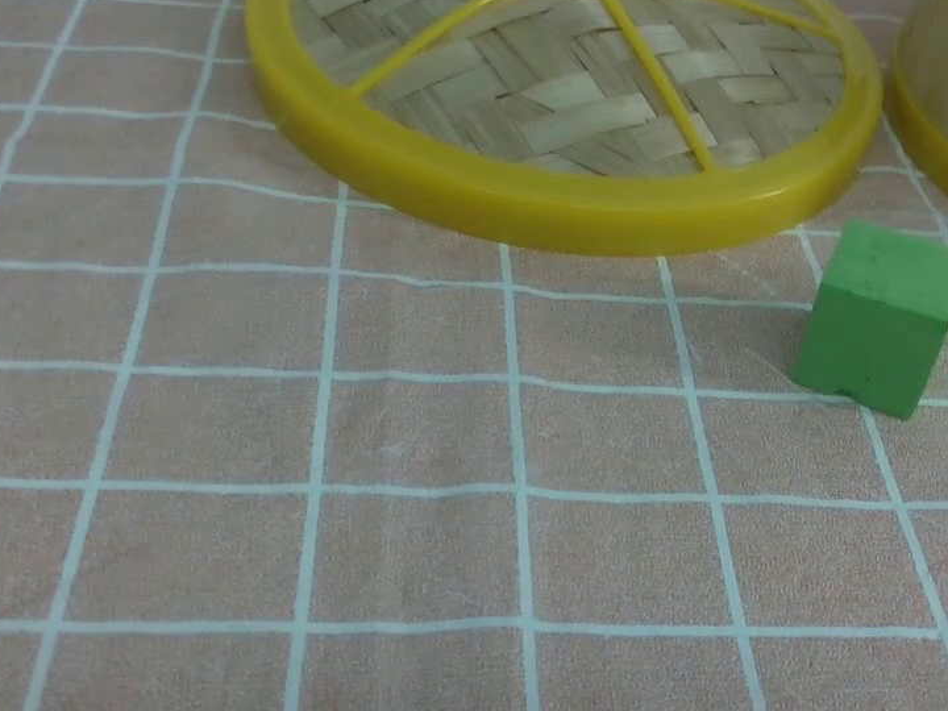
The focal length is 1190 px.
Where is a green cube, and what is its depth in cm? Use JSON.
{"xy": [894, 278], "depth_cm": 31.5}
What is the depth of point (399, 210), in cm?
36.3
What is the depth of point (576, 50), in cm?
38.4
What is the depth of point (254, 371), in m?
0.30
